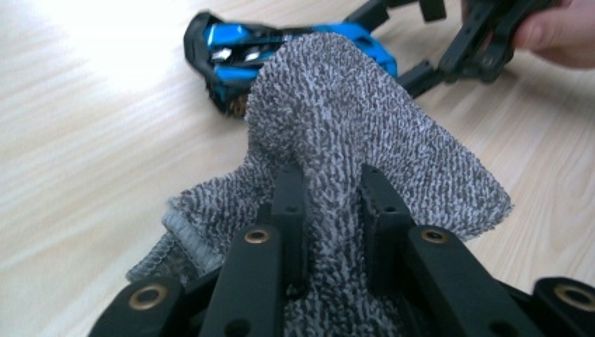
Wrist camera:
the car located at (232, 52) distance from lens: 0.192 m
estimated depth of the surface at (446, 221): 0.090 m
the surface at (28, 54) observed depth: 0.201 m
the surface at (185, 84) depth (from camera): 0.208 m
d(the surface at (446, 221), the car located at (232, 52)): 0.160 m
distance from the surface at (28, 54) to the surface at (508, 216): 0.331 m
